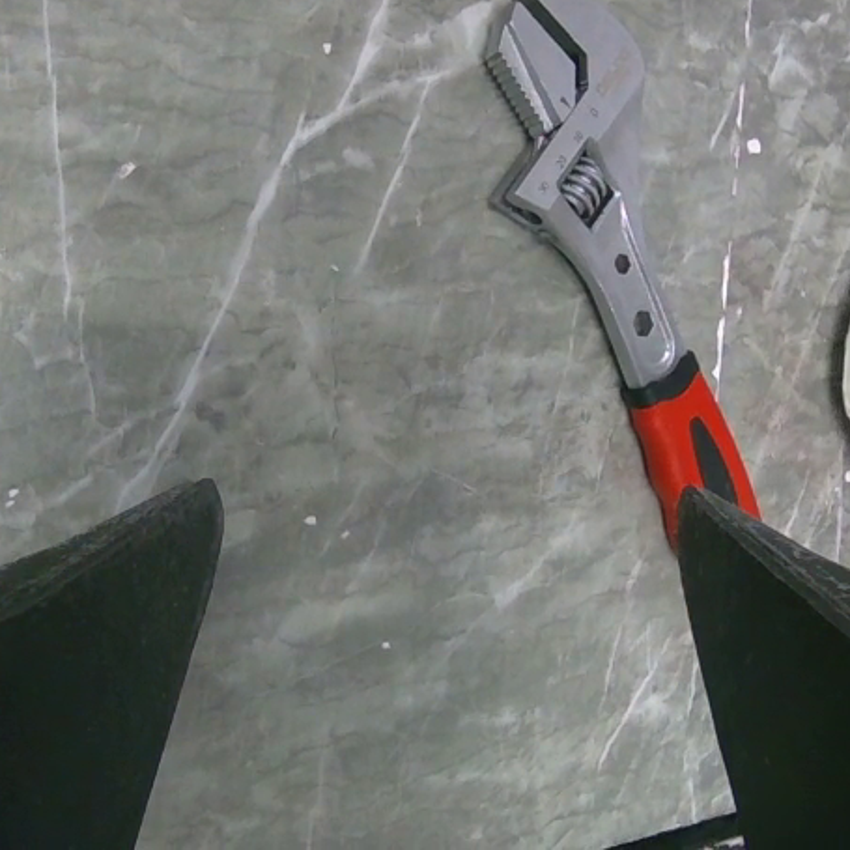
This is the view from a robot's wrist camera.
<question>If a tag for the gripper must sit beside it facing away from the orange handle, should it go on the gripper's right or left side?</question>
<answer>left</answer>
<question>Viewing the camera frame through a mirror by mistake, on which side of the gripper would the orange handle seem to be, right or left?</question>
<answer>left</answer>
